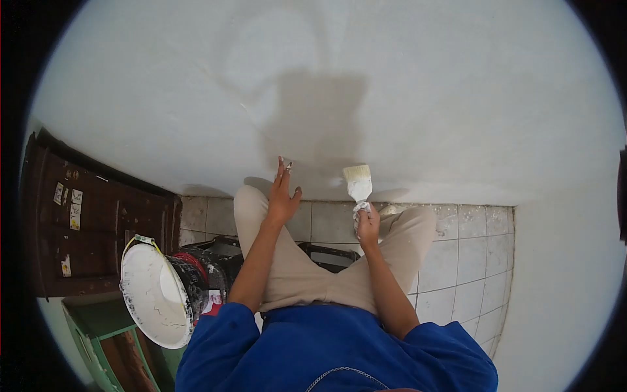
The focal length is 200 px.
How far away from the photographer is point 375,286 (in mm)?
435

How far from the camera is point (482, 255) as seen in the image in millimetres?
1058

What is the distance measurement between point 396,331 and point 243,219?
469mm

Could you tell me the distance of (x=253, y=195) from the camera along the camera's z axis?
0.535m

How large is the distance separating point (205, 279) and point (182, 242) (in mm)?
679

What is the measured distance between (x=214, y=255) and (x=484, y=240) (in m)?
1.610

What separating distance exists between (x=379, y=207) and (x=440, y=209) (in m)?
0.411

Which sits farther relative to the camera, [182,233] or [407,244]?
[182,233]

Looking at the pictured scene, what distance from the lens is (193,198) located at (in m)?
1.013

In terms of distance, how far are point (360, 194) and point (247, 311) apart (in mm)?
376

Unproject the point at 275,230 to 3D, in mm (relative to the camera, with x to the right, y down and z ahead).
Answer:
(-124, 88, 468)

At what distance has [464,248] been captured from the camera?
105.9cm

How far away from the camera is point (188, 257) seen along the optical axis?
0.525 meters

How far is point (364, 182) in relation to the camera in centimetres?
49.6

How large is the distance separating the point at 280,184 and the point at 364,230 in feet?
0.773

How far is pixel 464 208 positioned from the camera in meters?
1.127

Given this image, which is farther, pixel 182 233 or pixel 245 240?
pixel 182 233

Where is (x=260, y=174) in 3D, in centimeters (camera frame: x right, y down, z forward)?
(-22.3, -6.6, 64.4)

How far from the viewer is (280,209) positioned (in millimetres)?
480

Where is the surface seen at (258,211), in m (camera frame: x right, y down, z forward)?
(-0.184, 0.046, 0.511)
